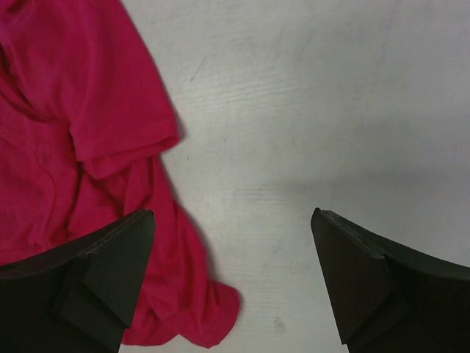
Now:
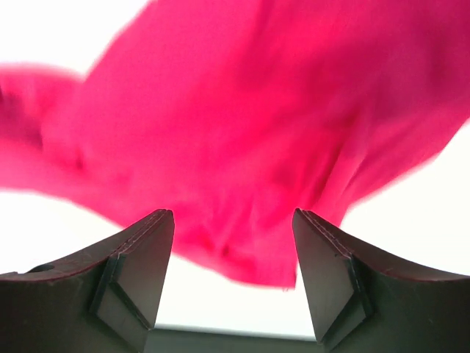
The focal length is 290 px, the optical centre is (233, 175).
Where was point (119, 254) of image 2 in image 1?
on the gripper
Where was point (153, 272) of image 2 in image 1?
on the gripper
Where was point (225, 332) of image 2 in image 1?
out of view
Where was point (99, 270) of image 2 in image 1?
on the gripper
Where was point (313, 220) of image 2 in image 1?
on the gripper
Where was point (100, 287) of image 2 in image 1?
on the gripper
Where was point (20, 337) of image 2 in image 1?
on the gripper
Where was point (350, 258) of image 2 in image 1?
on the gripper
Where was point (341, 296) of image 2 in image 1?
on the gripper
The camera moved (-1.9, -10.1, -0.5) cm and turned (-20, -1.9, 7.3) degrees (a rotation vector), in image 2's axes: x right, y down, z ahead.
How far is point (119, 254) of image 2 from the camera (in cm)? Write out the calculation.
In image 1: it moves with the camera, so can't triangulate
Depth by eye ≈ 8.5 cm
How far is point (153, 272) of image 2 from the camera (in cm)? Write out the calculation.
In image 1: it moves with the camera, so can't triangulate
Depth by eye ≈ 11.5 cm
